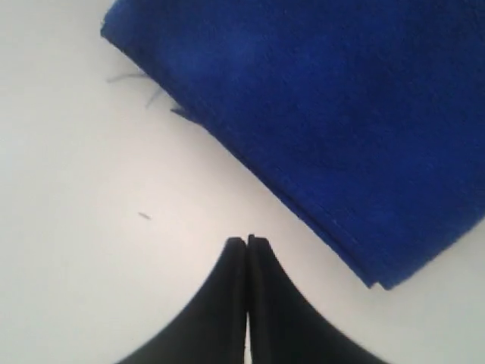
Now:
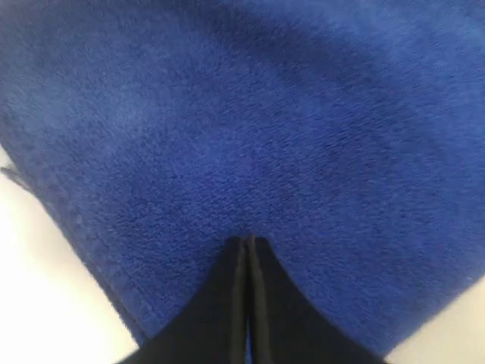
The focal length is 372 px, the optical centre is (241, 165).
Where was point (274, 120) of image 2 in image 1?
[356, 12]
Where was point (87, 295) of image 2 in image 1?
[247, 181]
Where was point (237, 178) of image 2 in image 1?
[334, 65]
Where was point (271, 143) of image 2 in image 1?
[357, 31]
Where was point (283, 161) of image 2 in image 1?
[370, 42]
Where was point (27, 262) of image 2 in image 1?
[205, 165]
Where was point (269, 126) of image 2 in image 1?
[352, 17]
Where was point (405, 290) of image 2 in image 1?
out of view
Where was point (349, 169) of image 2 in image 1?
[434, 32]
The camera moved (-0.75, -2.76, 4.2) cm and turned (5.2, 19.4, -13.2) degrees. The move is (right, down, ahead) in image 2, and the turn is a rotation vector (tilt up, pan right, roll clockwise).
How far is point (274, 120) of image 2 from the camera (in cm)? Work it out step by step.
In image 1: (356, 12)
Lens distortion: small
Without the rotation = (356, 12) rotated by (-5.2, -19.4, 13.2) degrees = (251, 71)
Shift in y = 71 - 120 = -49 px
Pixels from centre = 71 - 165 = -94 px
Depth = (focal length * move down - pixels from centre * move ahead) / shift = (372 * (-2.76) - (-94) * 4.2) / (-49) = (-1026.72 - (-394.8)) / (-49) = -631.92 / (-49) = 12.9 cm
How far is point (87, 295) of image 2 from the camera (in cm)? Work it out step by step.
In image 1: (247, 181)
Lens distortion: small
Without the rotation = (247, 181) rotated by (-5.2, -19.4, 13.2) degrees = (109, 203)
Shift in y = 203 - 295 = -92 px
Pixels from centre = 203 - 165 = 38 px
Depth = (focal length * move down - pixels from centre * move ahead) / shift = (372 * (-2.76) - 38 * 4.2) / (-92) = (-1026.72 - 159.6) / (-92) = -1186.32 / (-92) = 12.9 cm
